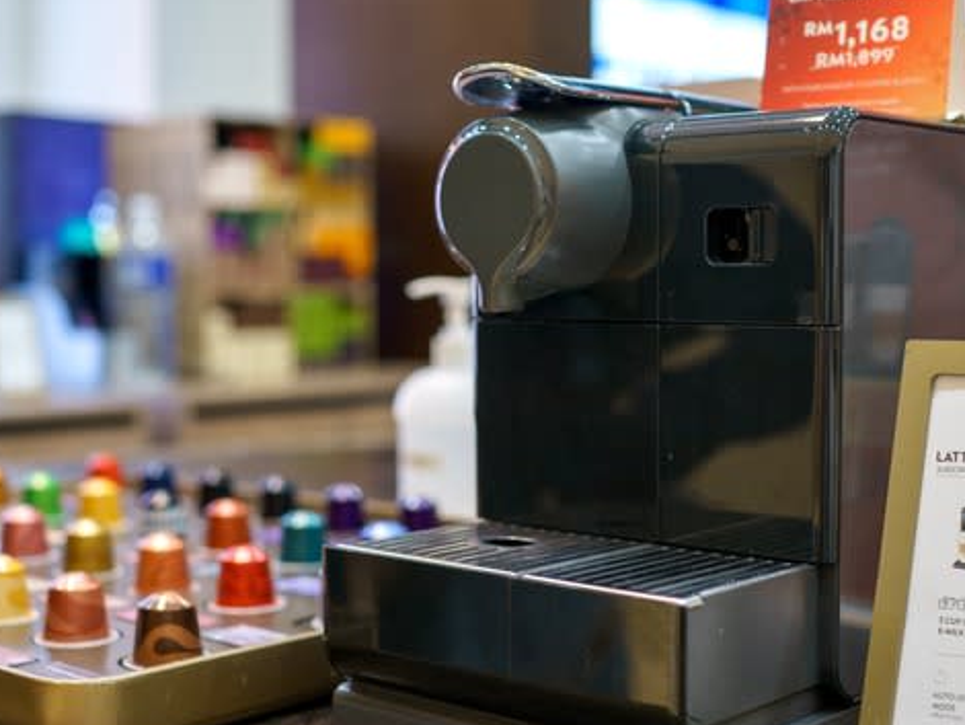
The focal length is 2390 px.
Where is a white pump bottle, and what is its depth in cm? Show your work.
Pixel: (440, 407)
Endpoints: (440, 512), (446, 278)
Span in the image = √((446 − 440)² + (512 − 278)²) = 234 px
Actual span ≈ 12.9 cm
Distance = focal length × actual span / span in the image = 2390 × 12.9 / 234 = 131.8 cm
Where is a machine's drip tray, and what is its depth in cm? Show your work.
Pixel: (584, 561)
Endpoints: (374, 545), (793, 565)
Span in the image = √((793 − 374)² + (565 − 545)²) = 419 px
Actual span ≈ 15.4 cm
Distance = focal length × actual span / span in the image = 2390 × 15.4 / 419 = 87.8 cm
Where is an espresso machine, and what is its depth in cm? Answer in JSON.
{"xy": [676, 434], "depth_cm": 90.0}
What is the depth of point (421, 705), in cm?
89.7
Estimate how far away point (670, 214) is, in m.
0.894
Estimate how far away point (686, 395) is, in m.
0.896
